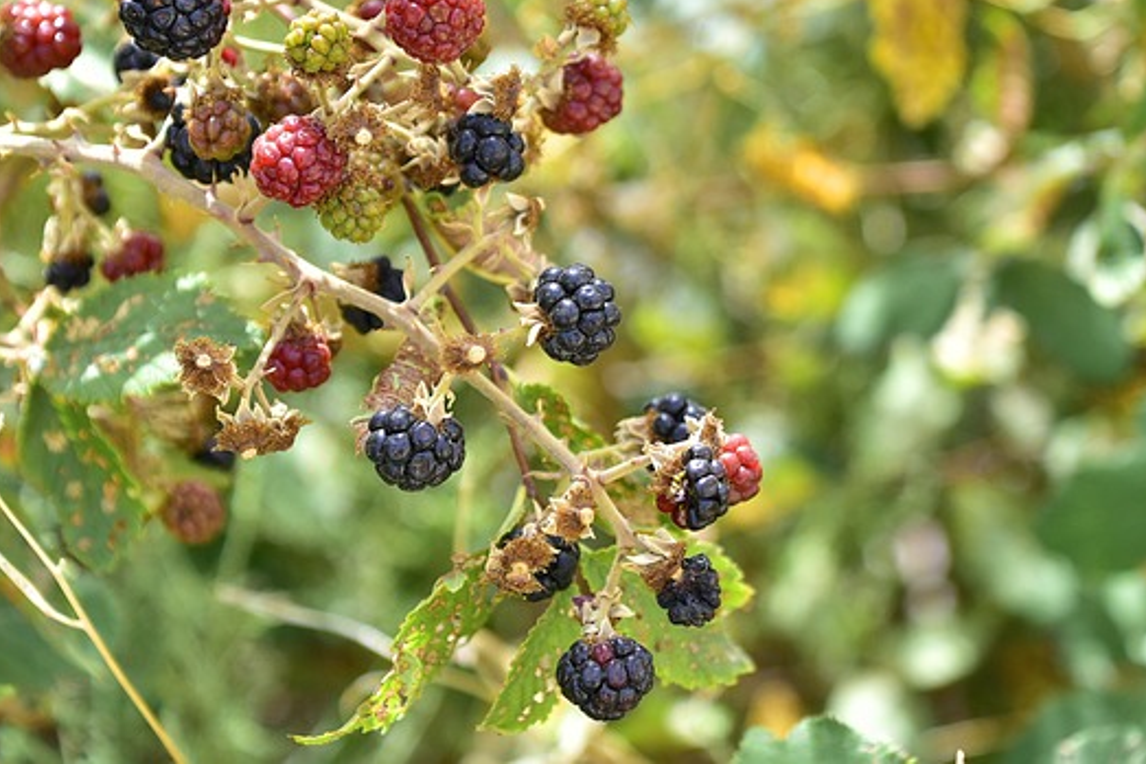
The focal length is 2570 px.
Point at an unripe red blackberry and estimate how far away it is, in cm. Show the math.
Pixel: (434, 14)
Opposite edges: (386, 20), (483, 9)
Size in pixels = sqrt((483 - 386)**2 + (20 - 9)**2) = 98 px
True size ~ 1.4 cm
Depth = focal length * true size / size in pixels = 2570 * 1.4 / 98 = 36.7 cm
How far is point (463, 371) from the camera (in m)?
0.380
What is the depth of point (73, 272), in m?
0.445
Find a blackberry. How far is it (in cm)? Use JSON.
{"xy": [176, 7], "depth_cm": 37.5}
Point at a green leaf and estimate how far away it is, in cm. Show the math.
Pixel: (136, 336)
Opposite edges: (44, 373), (222, 303)
Size in pixels = sqrt((222 - 44)**2 + (373 - 303)**2) = 191 px
True size ~ 3.1 cm
Depth = focal length * true size / size in pixels = 2570 * 3.1 / 191 = 41.7 cm
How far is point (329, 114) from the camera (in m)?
0.384
